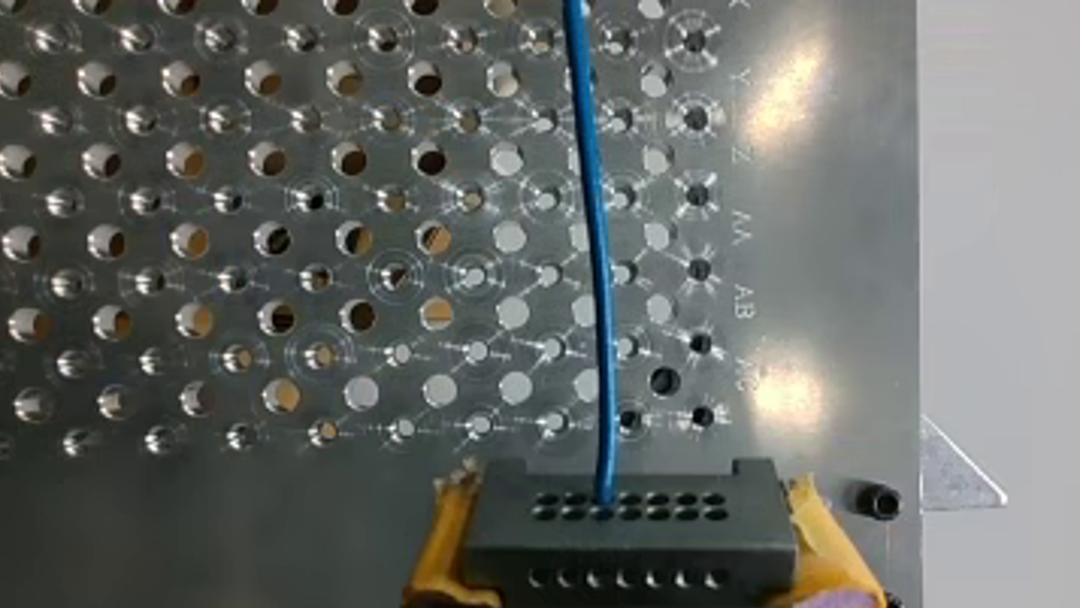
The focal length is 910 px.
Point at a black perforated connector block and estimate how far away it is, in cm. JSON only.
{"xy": [691, 545], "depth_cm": 10.9}
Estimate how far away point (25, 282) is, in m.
0.227
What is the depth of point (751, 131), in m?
0.245
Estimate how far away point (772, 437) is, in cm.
25.0
